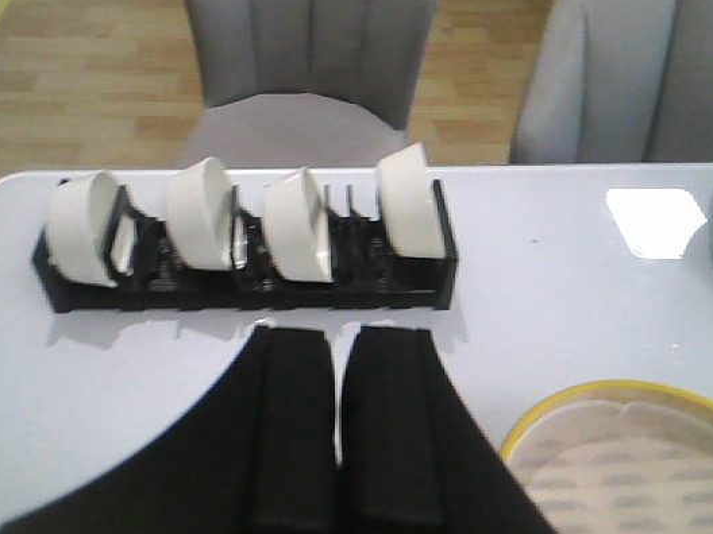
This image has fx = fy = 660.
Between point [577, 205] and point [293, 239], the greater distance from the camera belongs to point [577, 205].
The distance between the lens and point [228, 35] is 1315 mm.
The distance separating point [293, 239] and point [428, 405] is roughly 523 mm.
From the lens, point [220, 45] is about 1318 mm away.
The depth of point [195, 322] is 660 mm.
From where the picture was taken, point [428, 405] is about 96 mm away.
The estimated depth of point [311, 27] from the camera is 1362 mm.
